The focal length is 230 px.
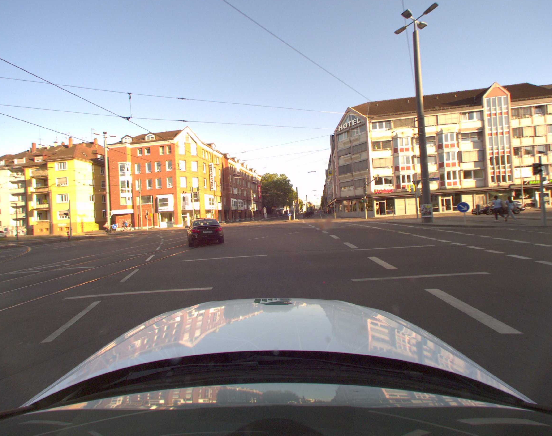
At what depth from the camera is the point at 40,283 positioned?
6307mm

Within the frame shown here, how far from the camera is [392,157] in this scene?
3798 cm

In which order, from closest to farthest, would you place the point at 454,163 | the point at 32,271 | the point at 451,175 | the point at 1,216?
the point at 32,271
the point at 454,163
the point at 451,175
the point at 1,216

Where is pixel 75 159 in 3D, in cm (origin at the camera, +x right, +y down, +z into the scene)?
(-4013, -1156, 4438)

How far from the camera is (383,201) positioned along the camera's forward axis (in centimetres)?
4508

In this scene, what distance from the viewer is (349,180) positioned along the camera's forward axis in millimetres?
41621

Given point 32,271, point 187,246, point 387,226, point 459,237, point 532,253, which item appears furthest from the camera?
point 387,226

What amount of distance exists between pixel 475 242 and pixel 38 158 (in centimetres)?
7389

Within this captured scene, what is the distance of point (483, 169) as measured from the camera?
3732 centimetres

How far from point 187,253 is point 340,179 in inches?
1489

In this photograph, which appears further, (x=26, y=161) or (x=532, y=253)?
(x=26, y=161)

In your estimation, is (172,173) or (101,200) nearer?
(172,173)

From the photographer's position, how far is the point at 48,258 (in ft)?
36.4

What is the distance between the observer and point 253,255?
8553 mm

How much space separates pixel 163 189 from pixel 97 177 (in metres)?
19.0

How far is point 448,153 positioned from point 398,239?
36.2 m

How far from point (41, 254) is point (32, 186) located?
54.8 metres

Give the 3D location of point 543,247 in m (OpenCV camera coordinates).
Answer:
(8.36, 0.90, 7.45)

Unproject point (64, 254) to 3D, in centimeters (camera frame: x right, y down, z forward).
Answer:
(-1172, 197, 1240)

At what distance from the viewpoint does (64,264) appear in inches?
354

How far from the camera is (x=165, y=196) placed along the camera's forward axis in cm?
4388

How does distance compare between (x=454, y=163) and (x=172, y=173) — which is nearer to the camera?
(x=454, y=163)

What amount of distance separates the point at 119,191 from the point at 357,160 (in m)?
45.4
